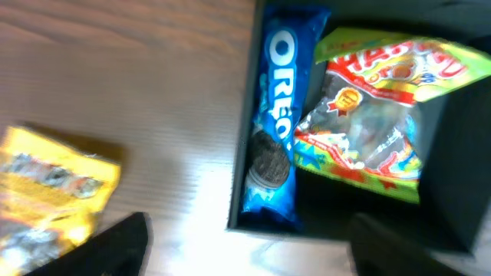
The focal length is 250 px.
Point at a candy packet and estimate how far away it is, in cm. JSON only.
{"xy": [357, 134], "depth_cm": 21.6}
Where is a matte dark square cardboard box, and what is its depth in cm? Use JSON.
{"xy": [440, 223], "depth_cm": 22.5}
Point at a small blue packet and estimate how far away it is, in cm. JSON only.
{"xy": [294, 23], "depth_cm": 19.4}
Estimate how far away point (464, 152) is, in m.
0.212
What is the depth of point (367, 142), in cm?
21.3
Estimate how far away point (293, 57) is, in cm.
18.9
